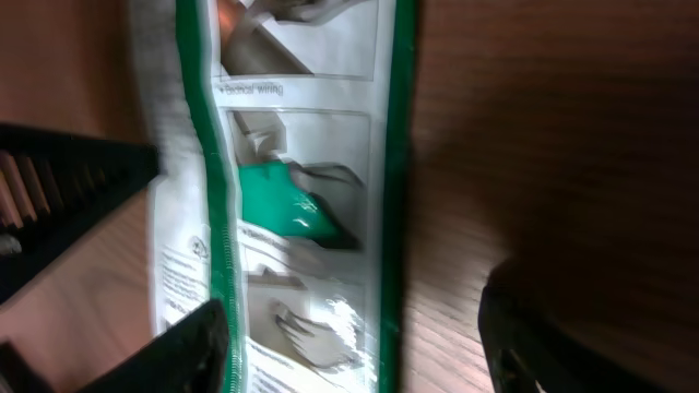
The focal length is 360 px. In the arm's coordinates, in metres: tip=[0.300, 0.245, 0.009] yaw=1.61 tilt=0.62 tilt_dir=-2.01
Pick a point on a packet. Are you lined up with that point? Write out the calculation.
Packet: at (268, 74)
Where the gripper would land if lowered vertically: (380, 296)
Offset right in the image ≈ -0.040 m
Offset up in the image ≈ 0.071 m
Image right, in the arm's axes = (cos(yaw), sin(yaw)) = (cos(1.61), sin(1.61)) = (-0.039, 0.999)
Image up, in the arm's axes = (-sin(yaw), cos(yaw)) = (-0.999, -0.039)
Move = offset right × image right + offset up × image up = -0.040 × (-0.039, 0.999) + 0.071 × (-0.999, -0.039) = (-0.069, -0.043) m
New position = tip + move = (0.300, 0.245) + (-0.069, -0.043) = (0.231, 0.202) m
Distance to move = √((-0.069)² + (-0.043)²) = 0.081 m
Lined up (within 0.02 m)? 0.081 ≥ 0.02, so no
